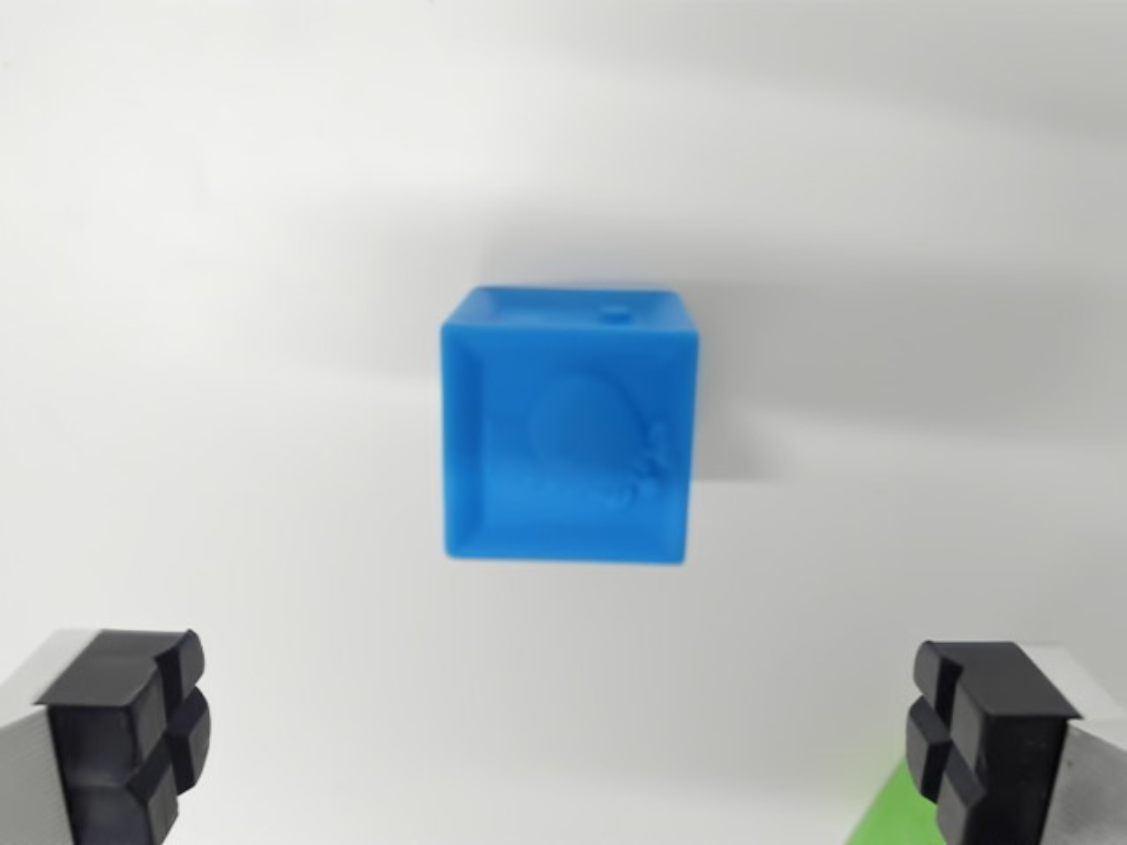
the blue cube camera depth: 7 inches
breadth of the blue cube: 2 inches
